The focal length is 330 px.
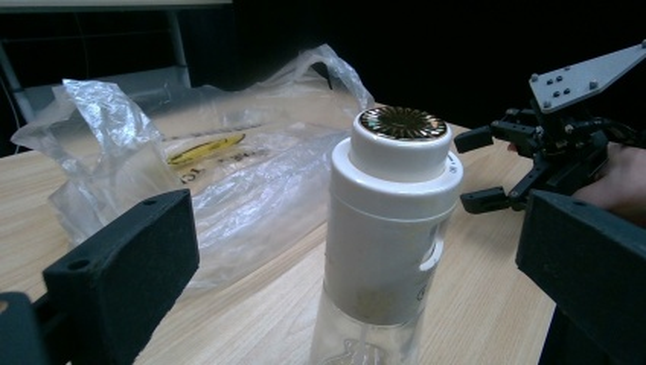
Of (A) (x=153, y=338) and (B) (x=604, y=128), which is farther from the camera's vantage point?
(B) (x=604, y=128)

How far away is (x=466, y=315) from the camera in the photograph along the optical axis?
256 millimetres

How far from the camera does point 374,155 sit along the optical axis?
10.2 cm

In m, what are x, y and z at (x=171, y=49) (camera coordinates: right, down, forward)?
(-0.906, -0.802, 1.978)

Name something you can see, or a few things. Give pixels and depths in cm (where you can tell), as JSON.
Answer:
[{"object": "bag", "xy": [220, 175]}, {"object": "bottle", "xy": [392, 228], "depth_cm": 10.5}]

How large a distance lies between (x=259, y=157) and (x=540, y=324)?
14.29 inches

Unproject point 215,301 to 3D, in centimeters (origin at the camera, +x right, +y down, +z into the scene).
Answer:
(-8.2, 9.3, 25.5)

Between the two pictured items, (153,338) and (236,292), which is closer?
(153,338)

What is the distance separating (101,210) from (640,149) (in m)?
0.427

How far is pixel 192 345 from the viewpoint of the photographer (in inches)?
8.79

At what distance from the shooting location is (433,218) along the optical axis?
10.5cm

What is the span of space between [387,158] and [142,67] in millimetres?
2227

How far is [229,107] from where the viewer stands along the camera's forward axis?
448mm

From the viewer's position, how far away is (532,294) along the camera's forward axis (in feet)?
0.903

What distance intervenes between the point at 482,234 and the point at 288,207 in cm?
20.2

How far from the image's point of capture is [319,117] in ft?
1.689

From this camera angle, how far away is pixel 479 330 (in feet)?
0.804

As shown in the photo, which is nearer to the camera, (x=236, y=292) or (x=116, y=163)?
(x=116, y=163)
